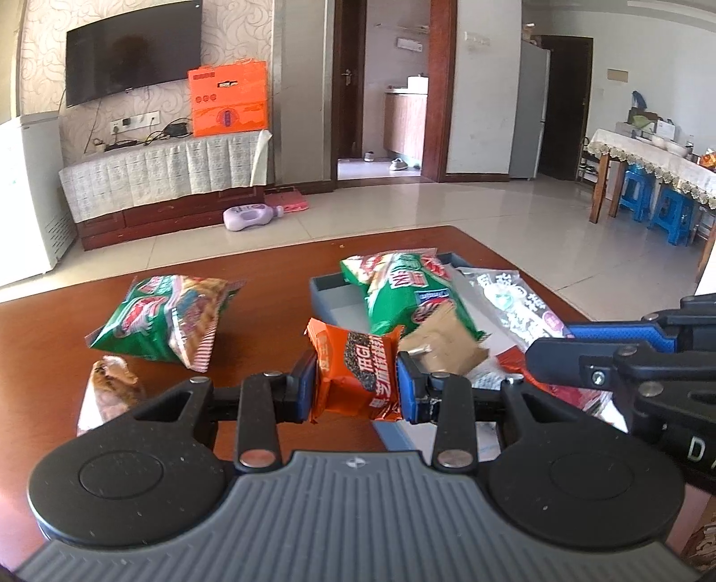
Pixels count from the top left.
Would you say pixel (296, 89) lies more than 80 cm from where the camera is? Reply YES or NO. YES.
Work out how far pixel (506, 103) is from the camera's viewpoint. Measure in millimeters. Approximately 2583 mm.
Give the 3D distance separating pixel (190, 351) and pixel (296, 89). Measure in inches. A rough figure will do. Approximately 83 in.
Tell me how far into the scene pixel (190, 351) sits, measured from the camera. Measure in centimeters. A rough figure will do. Approximately 23 cm.
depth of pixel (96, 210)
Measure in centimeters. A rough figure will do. Approximately 140 cm.
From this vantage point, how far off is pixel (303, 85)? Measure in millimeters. Approximately 1897 mm.
